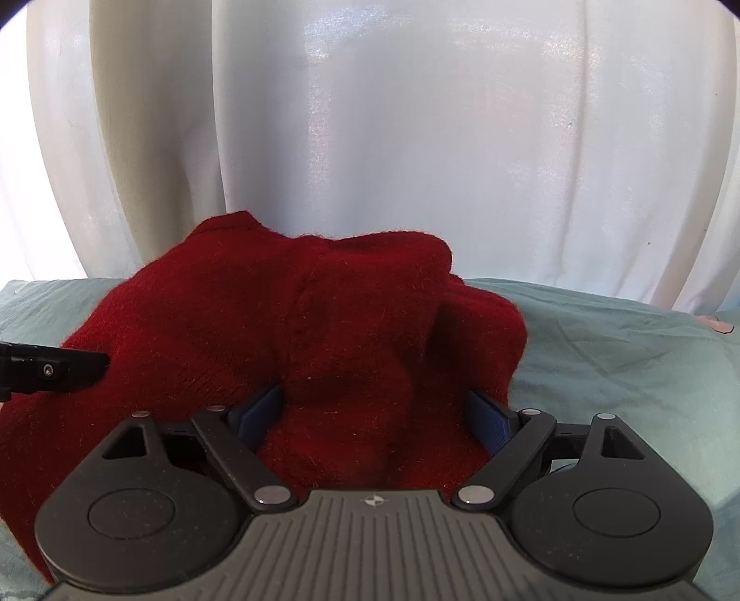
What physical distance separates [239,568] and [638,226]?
1.269ft

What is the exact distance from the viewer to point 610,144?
0.225 m

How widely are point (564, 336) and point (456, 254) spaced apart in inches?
5.59

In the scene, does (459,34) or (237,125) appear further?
(237,125)

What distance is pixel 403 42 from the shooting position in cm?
20.8

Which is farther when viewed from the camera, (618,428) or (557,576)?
(618,428)

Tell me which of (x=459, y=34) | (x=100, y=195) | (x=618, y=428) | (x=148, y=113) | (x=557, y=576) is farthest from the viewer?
(x=100, y=195)

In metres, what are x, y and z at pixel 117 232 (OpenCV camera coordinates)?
(-0.375, -0.124, 0.372)

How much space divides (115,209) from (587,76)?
55.6 cm

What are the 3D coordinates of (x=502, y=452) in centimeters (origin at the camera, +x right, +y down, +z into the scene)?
(2.8, 3.1, 7.2)

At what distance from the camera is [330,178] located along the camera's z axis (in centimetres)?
30.3

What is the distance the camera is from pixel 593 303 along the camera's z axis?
0.925 ft

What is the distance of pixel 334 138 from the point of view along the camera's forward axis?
0.276 meters

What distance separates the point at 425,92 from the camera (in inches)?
9.31

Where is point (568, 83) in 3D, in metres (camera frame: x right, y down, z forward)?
(0.156, -0.195, 0.201)

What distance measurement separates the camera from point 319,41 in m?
0.212

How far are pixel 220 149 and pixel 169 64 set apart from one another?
117mm

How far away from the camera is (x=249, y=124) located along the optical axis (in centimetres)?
26.4

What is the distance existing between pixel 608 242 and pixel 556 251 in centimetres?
6.0

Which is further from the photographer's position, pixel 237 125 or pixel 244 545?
pixel 237 125

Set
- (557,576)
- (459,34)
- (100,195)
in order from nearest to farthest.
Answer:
1. (557,576)
2. (459,34)
3. (100,195)

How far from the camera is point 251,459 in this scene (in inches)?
2.69

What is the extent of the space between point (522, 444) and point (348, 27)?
303 millimetres
